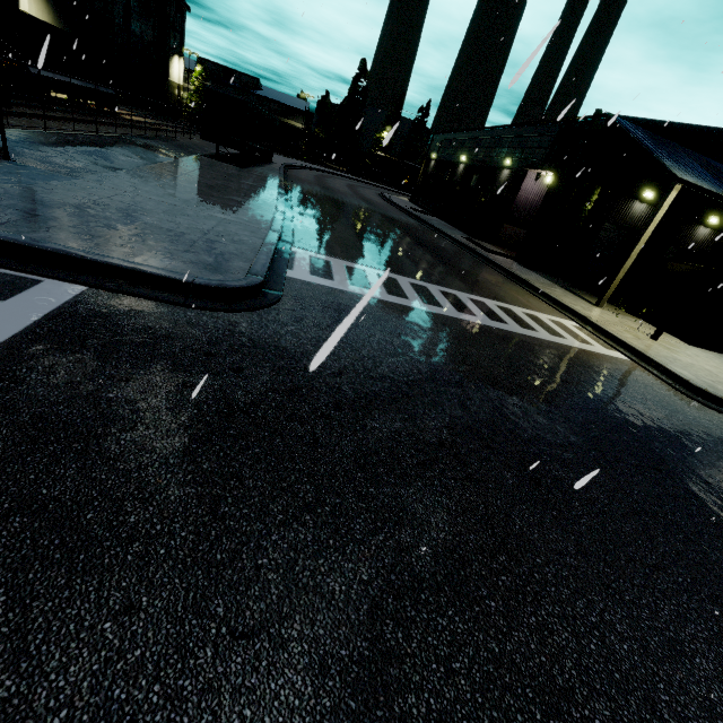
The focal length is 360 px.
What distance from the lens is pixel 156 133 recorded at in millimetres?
25156

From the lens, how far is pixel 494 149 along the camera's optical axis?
2862 cm

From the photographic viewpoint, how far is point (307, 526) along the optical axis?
3086 millimetres

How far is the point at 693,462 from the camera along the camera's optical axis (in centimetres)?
629

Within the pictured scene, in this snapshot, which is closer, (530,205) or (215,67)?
(530,205)

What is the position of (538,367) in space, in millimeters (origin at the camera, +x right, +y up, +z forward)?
(3974, -140, 8125)

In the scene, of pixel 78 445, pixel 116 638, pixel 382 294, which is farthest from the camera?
pixel 382 294

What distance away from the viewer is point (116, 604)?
2246mm

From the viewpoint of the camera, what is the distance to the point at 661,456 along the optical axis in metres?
6.12

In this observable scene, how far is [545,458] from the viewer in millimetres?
5059

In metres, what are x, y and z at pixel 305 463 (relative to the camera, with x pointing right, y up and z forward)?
(-0.57, -1.04, 3.69)

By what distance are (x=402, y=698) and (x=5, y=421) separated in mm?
3776

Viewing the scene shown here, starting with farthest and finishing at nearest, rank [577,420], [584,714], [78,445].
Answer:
[577,420] → [78,445] → [584,714]

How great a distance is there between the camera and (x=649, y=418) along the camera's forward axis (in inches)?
293

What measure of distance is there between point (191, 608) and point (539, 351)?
29.5ft

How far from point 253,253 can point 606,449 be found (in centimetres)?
793

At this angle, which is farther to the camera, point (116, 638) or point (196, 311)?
point (196, 311)

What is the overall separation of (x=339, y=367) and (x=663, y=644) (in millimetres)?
4481

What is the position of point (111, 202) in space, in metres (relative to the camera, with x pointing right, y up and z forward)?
(-5.91, 3.75, 8.53)

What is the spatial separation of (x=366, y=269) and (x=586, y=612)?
382 inches

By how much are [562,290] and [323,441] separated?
17506mm

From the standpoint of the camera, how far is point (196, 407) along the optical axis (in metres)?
3.93

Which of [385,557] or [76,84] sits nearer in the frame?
[385,557]
